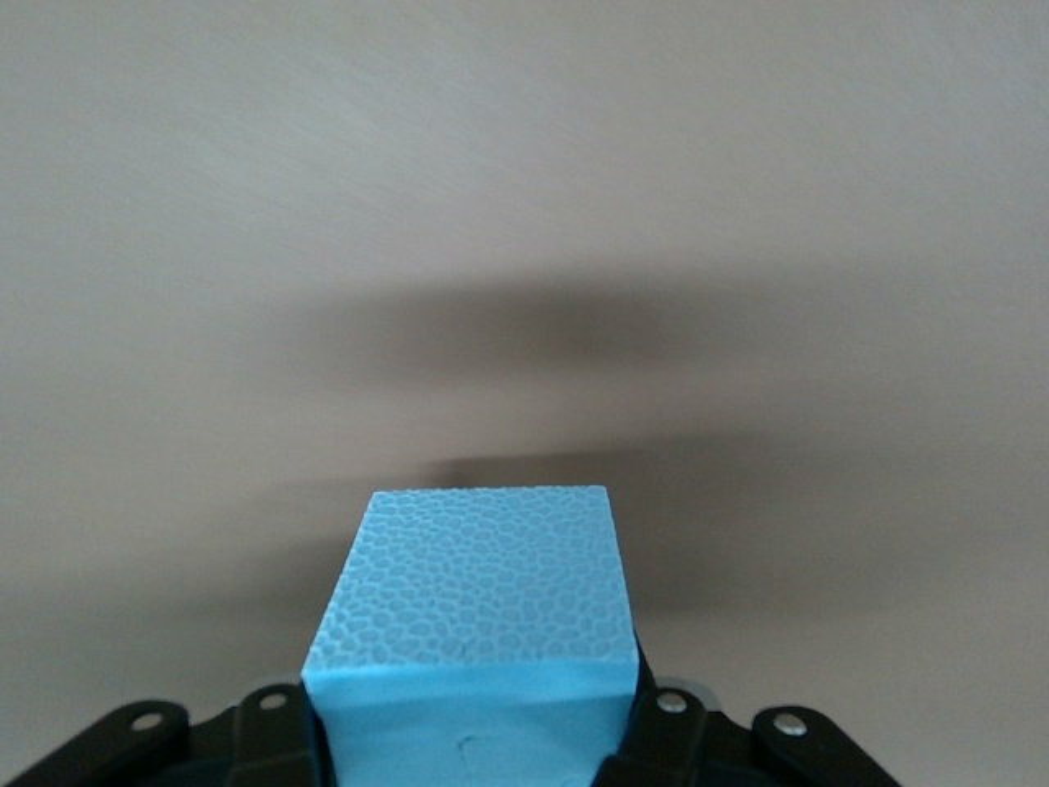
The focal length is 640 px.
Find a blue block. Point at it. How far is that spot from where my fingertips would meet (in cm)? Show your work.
Where the fingertips would meet: at (489, 640), depth ≈ 16.4 cm
Blue block: at (471, 659), depth ≈ 11.8 cm
Ahead = object depth − fingertip depth = 11.8 − 16.4 = -4.6 cm
Right of the fingertips ≈ -0.1 cm
Down from the fingertips ≈ -1.4 cm
Total distance = √(ahead² + right² + down²) = √((-4.6)² + (-0.1)² + (-1.4)²) = 4.8 cm
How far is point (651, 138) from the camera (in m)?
0.187
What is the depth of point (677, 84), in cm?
18.3
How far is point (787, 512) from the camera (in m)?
0.224
